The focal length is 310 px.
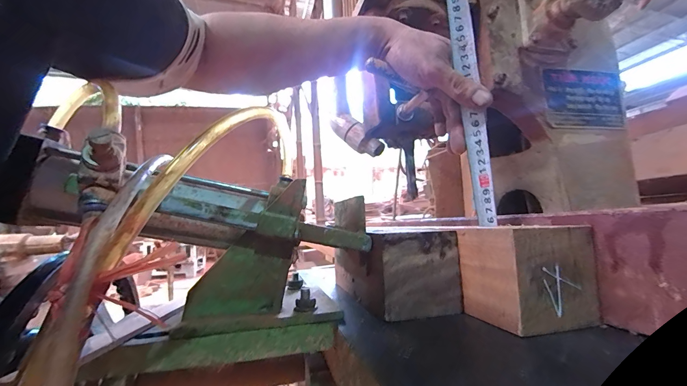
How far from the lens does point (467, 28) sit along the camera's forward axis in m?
0.308

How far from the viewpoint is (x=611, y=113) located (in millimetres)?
480

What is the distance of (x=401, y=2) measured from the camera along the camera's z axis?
0.427 metres

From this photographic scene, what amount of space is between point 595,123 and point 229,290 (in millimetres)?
565

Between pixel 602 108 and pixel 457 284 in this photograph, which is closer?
pixel 457 284

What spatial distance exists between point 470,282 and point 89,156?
0.288 meters

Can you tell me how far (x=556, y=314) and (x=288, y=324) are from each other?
20.7 cm

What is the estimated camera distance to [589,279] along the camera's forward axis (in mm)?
234

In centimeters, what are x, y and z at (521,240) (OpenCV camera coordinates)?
(12.9, 3.4, 22.1)

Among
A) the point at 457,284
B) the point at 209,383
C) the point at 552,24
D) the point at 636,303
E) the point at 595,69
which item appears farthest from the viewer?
the point at 595,69

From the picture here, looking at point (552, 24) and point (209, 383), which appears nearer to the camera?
point (209, 383)

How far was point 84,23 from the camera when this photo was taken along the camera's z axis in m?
0.211

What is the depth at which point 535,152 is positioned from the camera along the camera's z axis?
1.563 feet

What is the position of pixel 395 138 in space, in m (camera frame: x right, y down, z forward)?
(0.084, -0.089, 0.496)

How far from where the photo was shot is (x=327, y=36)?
1.122ft

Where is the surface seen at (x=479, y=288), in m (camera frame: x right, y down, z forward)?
(0.113, 0.080, 0.254)

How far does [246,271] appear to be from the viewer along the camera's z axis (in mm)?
274

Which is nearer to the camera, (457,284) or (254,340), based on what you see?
(254,340)

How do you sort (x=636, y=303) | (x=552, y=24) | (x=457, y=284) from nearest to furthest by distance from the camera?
(x=636, y=303), (x=457, y=284), (x=552, y=24)

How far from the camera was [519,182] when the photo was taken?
502mm

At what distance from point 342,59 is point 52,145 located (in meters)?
0.285

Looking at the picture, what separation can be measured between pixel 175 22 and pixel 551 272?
377mm

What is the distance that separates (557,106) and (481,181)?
0.262m
